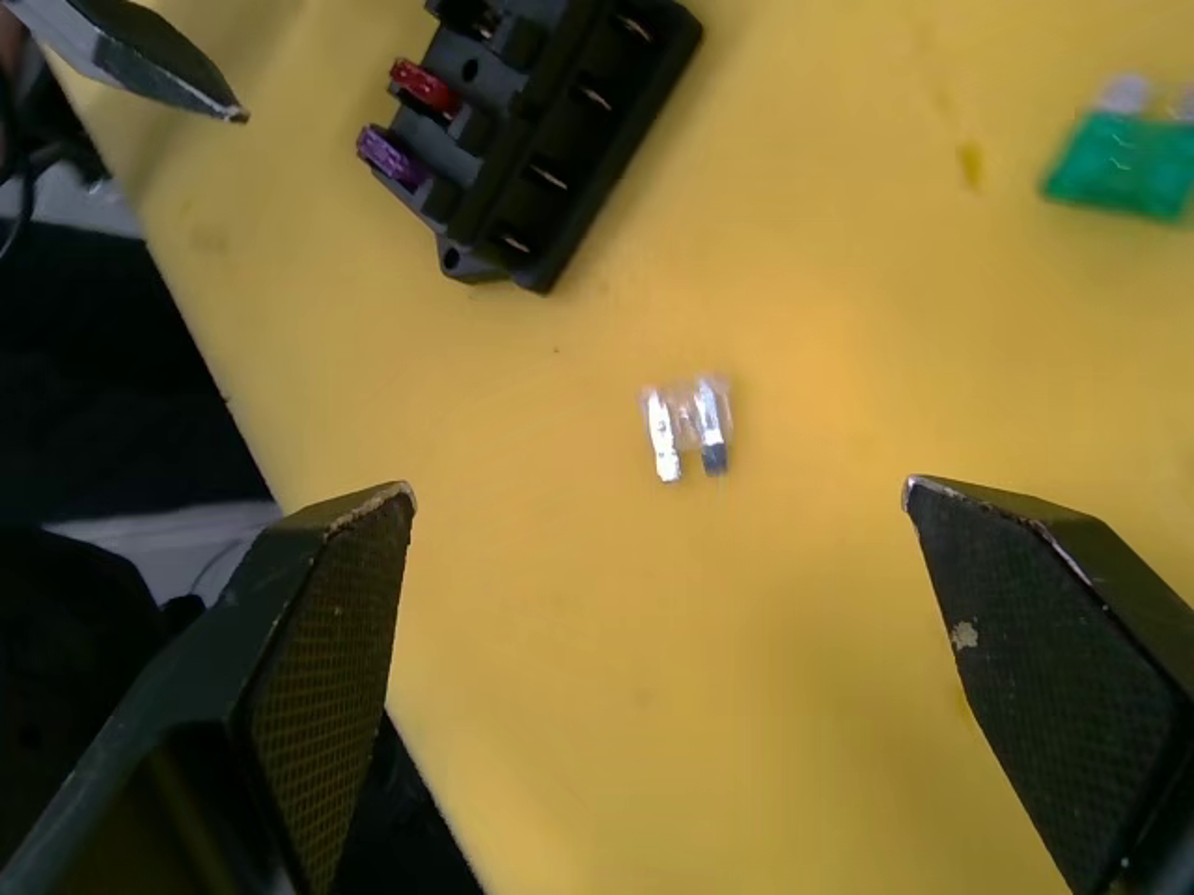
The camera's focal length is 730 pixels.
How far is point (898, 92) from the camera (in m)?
0.12
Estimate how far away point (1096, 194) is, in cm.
10.5
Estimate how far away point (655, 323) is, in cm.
14.9
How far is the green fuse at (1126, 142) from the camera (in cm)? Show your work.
True span: about 1.9 cm
Edges: (1114, 209), (1139, 77)
Span in the image = sqrt((1139 - 1114)^2 + (209 - 77)^2) = 134 px
Distance from the camera = focal length * true span / span in the image = 730 * 1.9 / 134 = 10.4 cm
